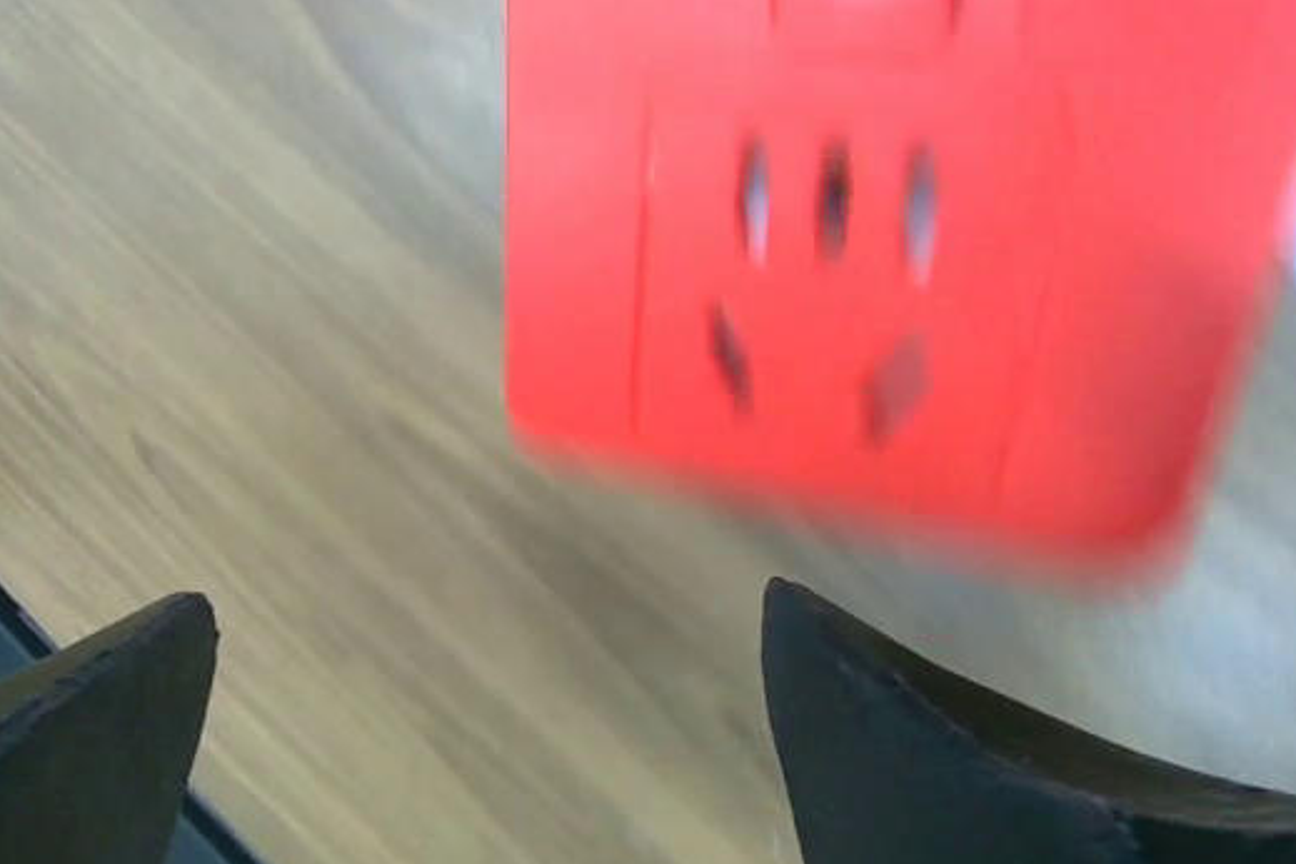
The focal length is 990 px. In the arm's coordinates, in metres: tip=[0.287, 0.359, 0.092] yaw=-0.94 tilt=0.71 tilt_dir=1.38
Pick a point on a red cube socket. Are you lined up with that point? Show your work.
Red cube socket: pixel (900, 168)
Going straight down, the gripper lands at: (646, 479)
Error right in the picture ~ 0.058 m
Error up in the picture ~ 0.067 m
Picture right, in the arm's axes = (cos(yaw), sin(yaw)) = (cos(-0.94), sin(-0.94)) = (0.590, -0.808)
Picture up, in the arm's axes = (-sin(yaw), cos(yaw)) = (0.808, 0.590)
Move = error right * picture right + error up * picture up = 0.058 * (0.590, -0.808) + 0.067 * (0.808, 0.590) = (0.088, -0.007) m
Target = tip + move = (0.287, 0.359) + (0.088, -0.007) = (0.375, 0.352) m
Length of the move = sqrt(0.088**2 + (-0.007)**2) = 0.088 m
Lined up (within 0.02 m)? 0.088 >= 0.02, so no
